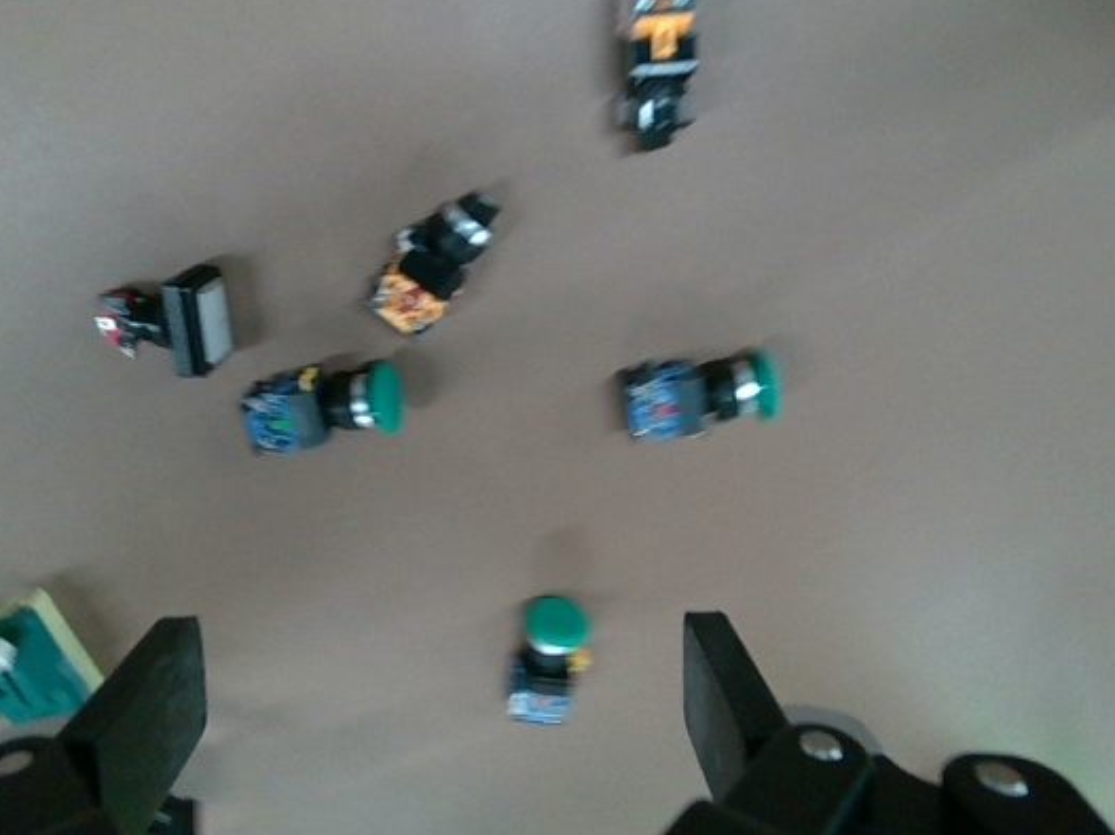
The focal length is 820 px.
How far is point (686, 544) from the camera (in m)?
0.493
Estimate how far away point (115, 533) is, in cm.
48.1
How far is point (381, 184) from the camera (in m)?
0.409
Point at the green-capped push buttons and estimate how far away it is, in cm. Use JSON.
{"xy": [695, 392], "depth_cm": 42.4}
